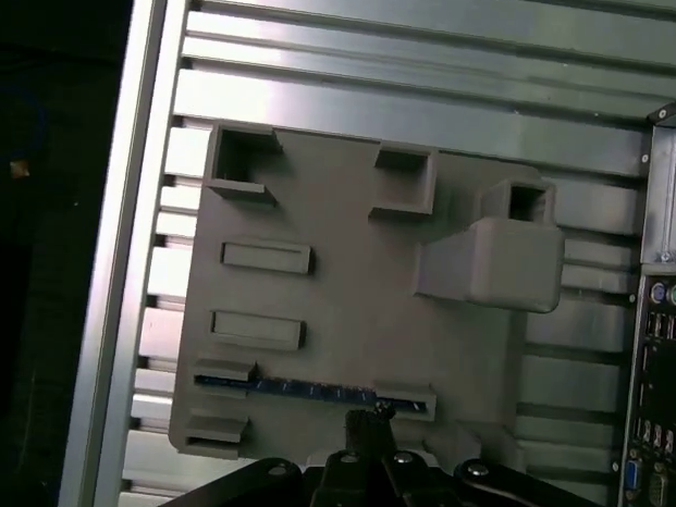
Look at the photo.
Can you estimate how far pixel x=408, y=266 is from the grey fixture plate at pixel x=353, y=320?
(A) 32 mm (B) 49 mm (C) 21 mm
(B) 49 mm

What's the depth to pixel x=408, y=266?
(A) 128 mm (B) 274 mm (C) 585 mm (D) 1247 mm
(B) 274 mm

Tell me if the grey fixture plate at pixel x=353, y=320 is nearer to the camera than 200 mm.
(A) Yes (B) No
(B) No

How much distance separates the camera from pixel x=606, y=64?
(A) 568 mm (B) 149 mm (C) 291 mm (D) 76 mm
(C) 291 mm

